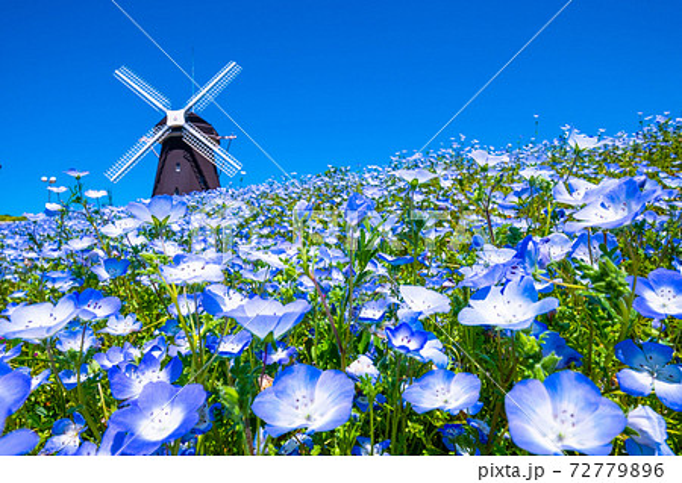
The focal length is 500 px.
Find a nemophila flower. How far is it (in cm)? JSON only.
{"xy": [563, 415], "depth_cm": 11.8}
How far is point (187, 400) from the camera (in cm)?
12.2
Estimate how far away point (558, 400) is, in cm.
11.9
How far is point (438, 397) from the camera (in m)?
0.162
